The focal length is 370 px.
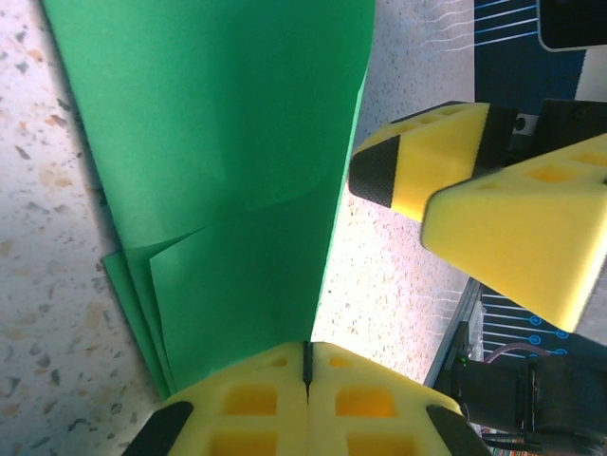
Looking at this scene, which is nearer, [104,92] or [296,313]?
[104,92]

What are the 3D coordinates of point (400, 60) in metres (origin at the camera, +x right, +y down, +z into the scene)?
(0.064, -0.110, 0.241)

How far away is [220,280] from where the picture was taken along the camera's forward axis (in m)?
0.094

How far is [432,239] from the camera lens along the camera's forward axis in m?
0.094

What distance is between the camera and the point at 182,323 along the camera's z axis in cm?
8.8

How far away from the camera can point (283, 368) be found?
0.248 ft

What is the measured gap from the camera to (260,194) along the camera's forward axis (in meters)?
0.096

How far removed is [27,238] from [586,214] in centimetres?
10.7

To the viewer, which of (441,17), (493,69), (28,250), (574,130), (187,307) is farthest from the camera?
(493,69)

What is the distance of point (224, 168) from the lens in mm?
93

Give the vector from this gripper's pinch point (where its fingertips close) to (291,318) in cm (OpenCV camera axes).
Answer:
(-0.4, -1.0, 0.6)

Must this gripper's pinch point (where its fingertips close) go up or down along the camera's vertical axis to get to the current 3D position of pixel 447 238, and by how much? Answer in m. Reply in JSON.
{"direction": "up", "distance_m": 0.031}

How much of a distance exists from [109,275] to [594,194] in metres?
0.101

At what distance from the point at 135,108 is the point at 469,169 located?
0.424 feet

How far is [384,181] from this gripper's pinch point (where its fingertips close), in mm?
79

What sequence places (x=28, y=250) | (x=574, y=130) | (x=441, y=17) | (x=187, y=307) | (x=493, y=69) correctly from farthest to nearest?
(x=493, y=69) > (x=441, y=17) > (x=574, y=130) > (x=187, y=307) > (x=28, y=250)

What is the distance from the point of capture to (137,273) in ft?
0.261

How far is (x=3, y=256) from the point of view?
61 millimetres

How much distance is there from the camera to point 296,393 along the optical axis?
2.57 inches

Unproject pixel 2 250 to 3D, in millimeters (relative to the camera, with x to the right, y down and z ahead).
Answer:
(-50, 4, 61)

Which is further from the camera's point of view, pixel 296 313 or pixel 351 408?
pixel 296 313

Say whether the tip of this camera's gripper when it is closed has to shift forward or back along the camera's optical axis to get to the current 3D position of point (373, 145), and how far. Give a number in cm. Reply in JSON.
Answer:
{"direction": "forward", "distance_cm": 4.5}

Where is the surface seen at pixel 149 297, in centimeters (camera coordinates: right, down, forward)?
(-3.4, 1.6, 8.2)

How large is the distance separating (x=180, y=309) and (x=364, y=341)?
0.133 meters

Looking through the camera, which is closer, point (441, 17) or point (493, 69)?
point (441, 17)

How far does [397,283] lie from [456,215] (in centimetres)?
16.5
